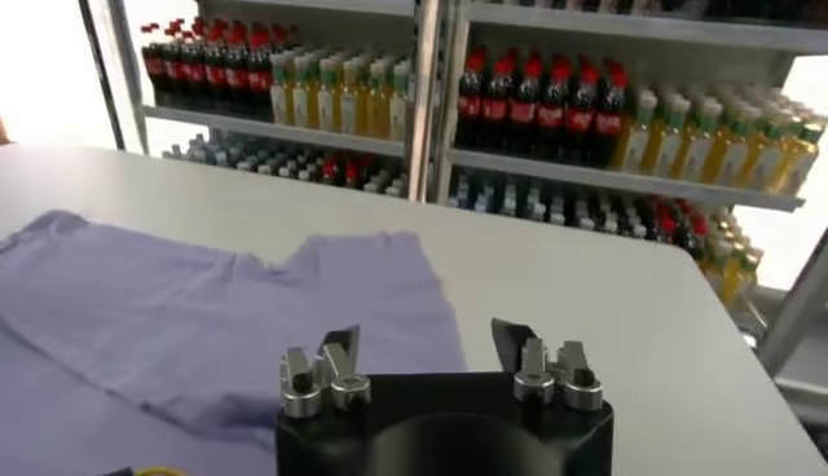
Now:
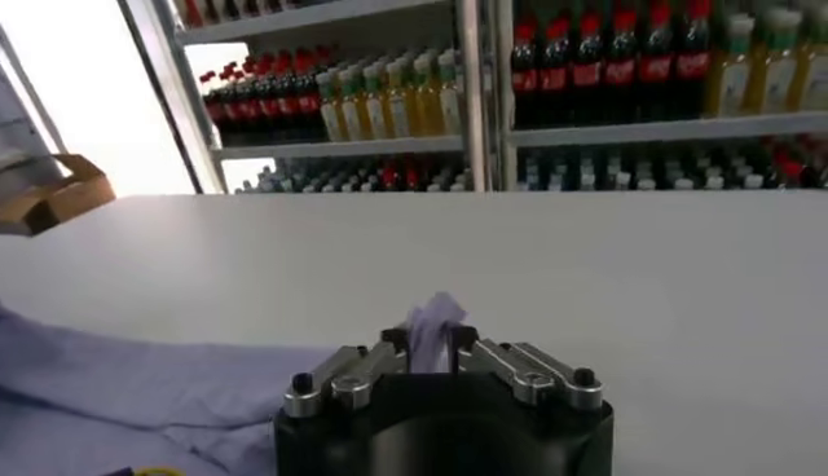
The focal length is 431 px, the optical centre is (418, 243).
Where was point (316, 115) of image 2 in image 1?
[264, 94]
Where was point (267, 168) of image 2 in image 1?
[200, 136]
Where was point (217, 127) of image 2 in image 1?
[153, 83]
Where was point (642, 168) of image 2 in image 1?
[556, 203]
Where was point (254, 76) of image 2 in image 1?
[203, 40]
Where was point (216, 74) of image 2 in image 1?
[161, 28]
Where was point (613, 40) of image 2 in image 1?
[549, 88]
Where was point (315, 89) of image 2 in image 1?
[267, 69]
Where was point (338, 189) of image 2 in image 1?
[275, 172]
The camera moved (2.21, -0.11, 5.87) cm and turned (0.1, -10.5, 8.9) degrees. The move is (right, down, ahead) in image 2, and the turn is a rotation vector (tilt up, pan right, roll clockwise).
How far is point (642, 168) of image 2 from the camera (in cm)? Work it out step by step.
Match in image 1: (556, 203)
Lens distortion: small
Corrected for the turn = (556, 203) rotated by (-0.1, 10.5, -8.9) degrees = (640, 172)
Disparity in y = 172 - 168 = 4 px, too small to triangulate
Estimated depth ~ 111.3 cm
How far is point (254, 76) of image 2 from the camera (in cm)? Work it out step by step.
Match in image 1: (203, 40)
Lens distortion: small
Corrected for the turn = (203, 40) rotated by (-0.1, 10.5, -8.9) degrees = (268, 83)
Disparity in x = 268 - 254 = 14 px
Pixels from centre = 268 - 418 = -150 px
Depth = (focal length * move right - pixels from centre * move ahead) / disparity = (431 * 2.21 - (-150) * 5.87) / 14 = (952.51 - (-880.5)) / 14 = 1833.01 / 14 = 130.9 cm
